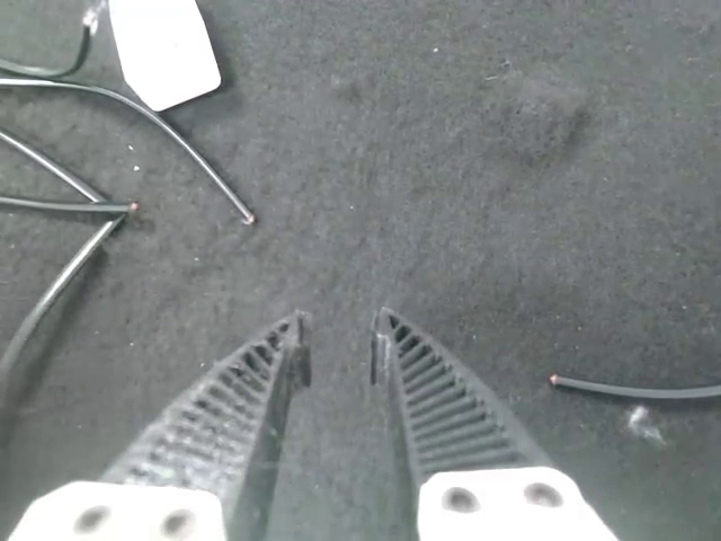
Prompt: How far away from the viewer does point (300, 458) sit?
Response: That's 16.5 centimeters.

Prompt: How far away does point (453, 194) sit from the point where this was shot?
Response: The camera is 17.9 centimeters from point (453, 194).

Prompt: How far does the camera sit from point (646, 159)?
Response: The depth is 17.4 centimeters.

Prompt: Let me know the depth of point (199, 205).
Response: Its depth is about 18.9 centimeters.

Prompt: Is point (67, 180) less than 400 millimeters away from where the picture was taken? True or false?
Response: True

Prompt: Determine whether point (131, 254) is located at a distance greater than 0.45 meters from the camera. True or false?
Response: False

